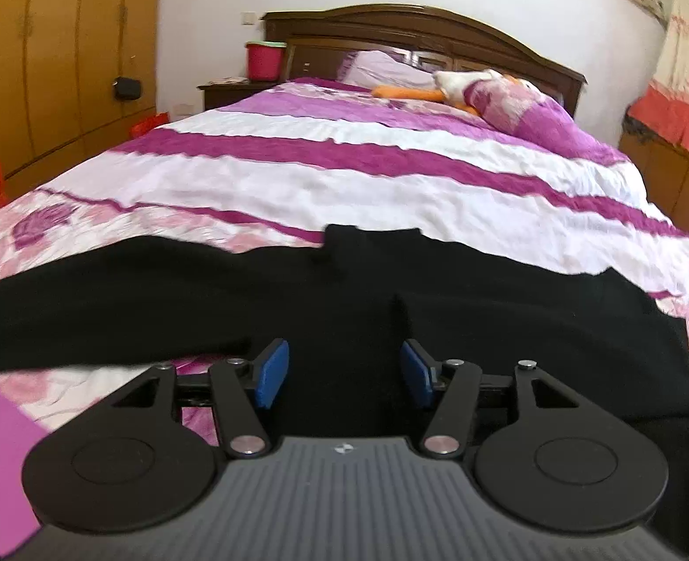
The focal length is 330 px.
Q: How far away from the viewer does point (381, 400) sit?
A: About 175mm from the camera.
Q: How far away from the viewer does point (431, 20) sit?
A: About 1485mm from the camera.
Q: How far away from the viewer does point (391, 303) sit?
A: About 252mm from the camera.
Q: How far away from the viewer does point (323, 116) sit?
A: About 927mm from the camera.
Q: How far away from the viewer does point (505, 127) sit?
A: About 963mm from the camera.
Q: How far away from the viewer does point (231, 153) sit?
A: About 535mm from the camera.
